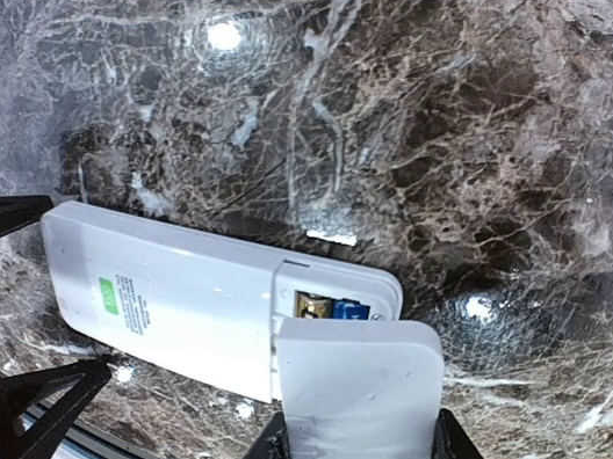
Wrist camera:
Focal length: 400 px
In the image, to point at the small green sticker, up or down for the end effector? Use a full sentence.
From the wrist cam's viewpoint, getting the tool on the small green sticker means going up.

How much farther forward along the gripper's pointing direction is the small green sticker than the fingertips, in cm? A rough figure will do. Use a full sentence.
Counting only the direction the gripper points, the small green sticker is ahead of the jaw tips by 4 cm.

Left of the end effector or right of it, where's the small green sticker? Use a full sentence.
For alignment with the small green sticker, the direction of travel is left.

Checking: how far is the blue battery from my camera right now, in cm? A rough figure will do. Use a full sentence.
The blue battery lies at roughly 11 cm from the camera.

